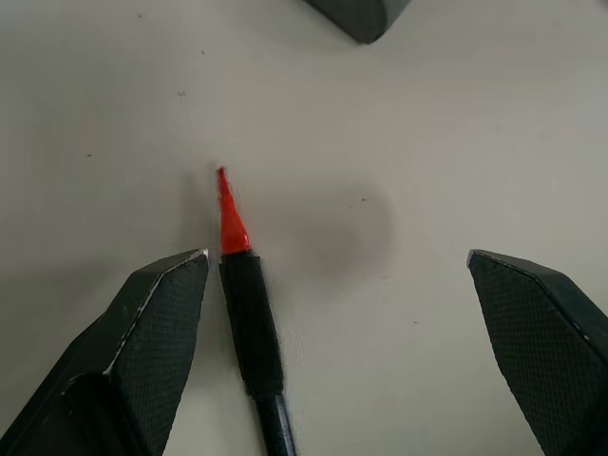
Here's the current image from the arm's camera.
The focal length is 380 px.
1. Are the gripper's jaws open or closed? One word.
Open
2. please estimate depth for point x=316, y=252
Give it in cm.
13.1
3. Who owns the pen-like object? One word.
Unknown
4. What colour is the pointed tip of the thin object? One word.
Red
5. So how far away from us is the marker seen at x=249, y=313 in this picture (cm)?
11.7
